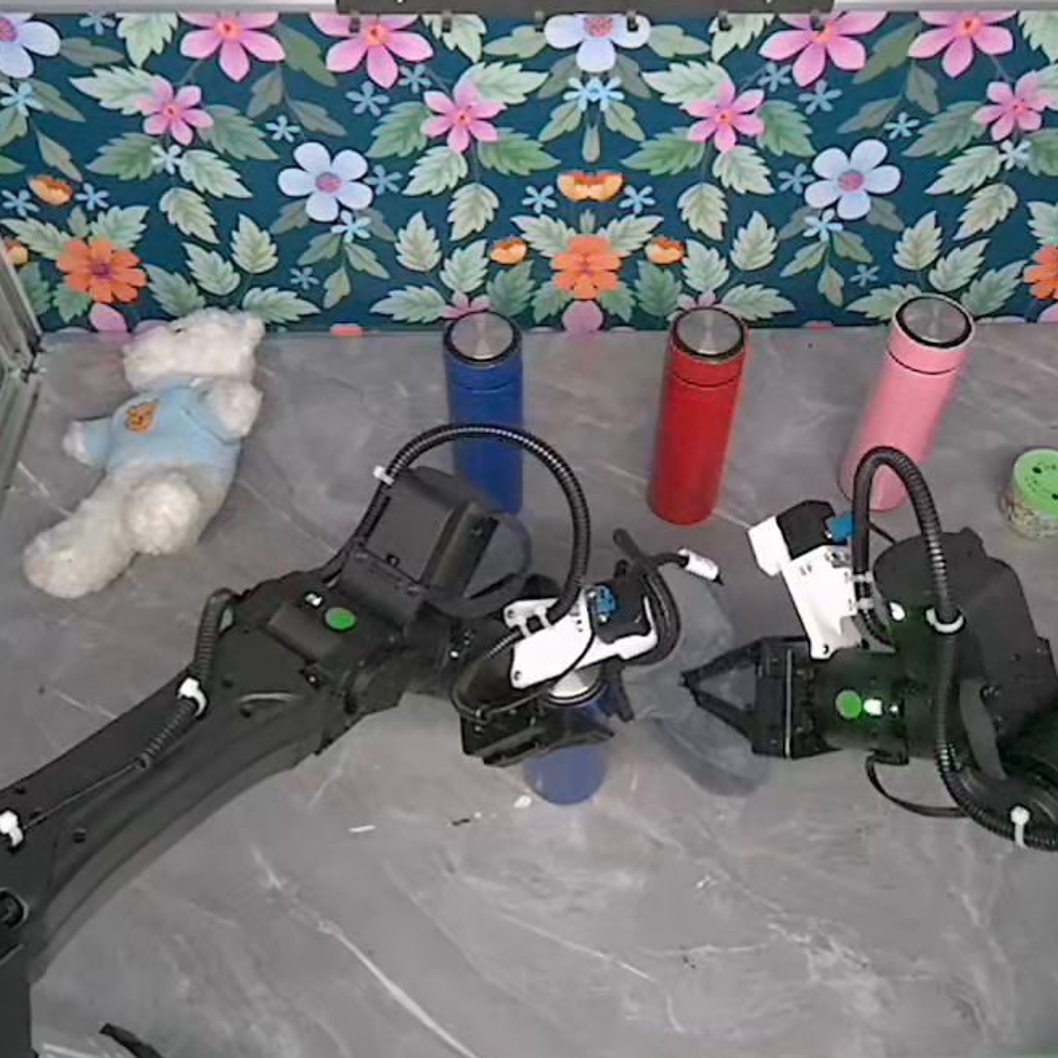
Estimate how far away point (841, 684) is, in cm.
65.8
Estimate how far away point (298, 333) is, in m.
1.253
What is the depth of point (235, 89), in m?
1.043
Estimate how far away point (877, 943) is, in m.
0.848
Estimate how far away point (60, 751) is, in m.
0.948
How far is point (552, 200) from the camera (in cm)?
113.6
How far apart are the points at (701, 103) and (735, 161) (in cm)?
7.8
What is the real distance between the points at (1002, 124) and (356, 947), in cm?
89.1
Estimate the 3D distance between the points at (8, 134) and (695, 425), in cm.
67.6
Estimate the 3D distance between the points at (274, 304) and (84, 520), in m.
0.327
